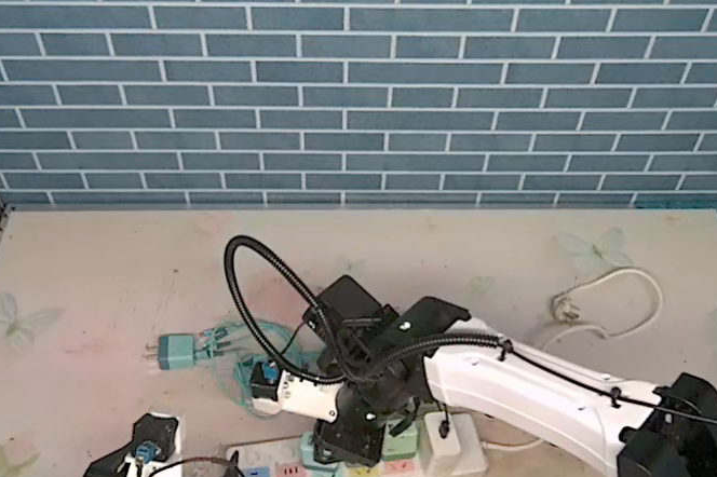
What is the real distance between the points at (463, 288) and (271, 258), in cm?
48.8
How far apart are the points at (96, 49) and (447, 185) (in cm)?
55.6
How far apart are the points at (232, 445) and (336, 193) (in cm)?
47.2
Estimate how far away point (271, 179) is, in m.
1.239
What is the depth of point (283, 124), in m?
1.159
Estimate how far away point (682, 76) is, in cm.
110.2
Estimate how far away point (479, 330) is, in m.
0.651
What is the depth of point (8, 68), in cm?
108.7
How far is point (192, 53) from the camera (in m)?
1.068
